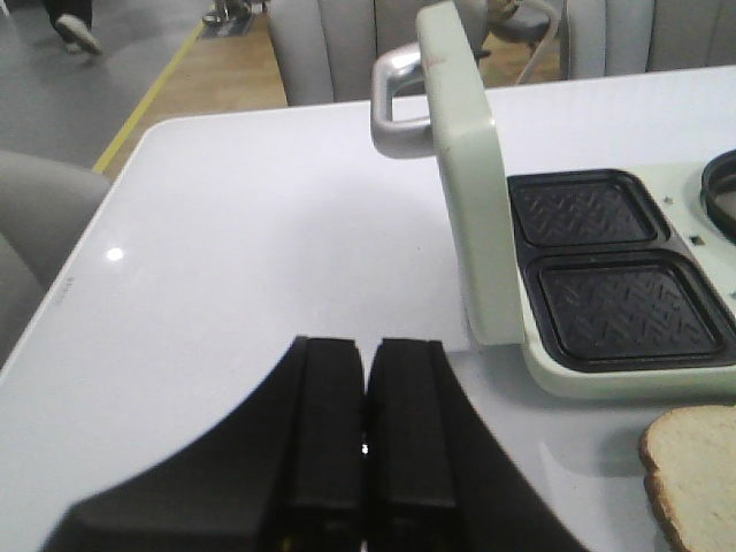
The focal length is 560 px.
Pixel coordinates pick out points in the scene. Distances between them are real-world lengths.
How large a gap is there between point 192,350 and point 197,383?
40 millimetres

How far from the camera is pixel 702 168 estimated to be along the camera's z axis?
0.552 meters

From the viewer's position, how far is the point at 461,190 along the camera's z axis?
28.9 cm

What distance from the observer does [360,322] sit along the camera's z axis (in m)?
0.517

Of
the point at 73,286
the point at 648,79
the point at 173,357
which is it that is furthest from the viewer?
the point at 648,79

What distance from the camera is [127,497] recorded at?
65 millimetres

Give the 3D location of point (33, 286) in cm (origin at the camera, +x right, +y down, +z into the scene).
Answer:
(-42.0, 4.5, 71.3)

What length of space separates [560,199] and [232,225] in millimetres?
360

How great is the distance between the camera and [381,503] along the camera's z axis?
0.073 meters

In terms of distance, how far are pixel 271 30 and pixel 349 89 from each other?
244 millimetres

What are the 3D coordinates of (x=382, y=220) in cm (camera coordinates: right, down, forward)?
(1.5, -3.5, 63.8)

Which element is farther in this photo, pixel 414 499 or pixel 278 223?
pixel 278 223

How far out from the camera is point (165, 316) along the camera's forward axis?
0.547 m

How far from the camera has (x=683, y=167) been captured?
553mm

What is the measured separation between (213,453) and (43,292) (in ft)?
2.459

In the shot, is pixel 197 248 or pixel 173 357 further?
pixel 197 248

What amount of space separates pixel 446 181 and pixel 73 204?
1.954ft

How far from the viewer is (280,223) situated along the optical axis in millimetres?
650

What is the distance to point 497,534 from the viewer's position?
66 millimetres

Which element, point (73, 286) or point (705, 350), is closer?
point (705, 350)

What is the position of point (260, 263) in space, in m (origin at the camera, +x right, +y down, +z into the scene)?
(-0.115, 0.014, 0.596)

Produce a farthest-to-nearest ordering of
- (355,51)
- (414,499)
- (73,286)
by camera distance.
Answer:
1. (355,51)
2. (73,286)
3. (414,499)

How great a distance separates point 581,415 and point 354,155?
0.453m
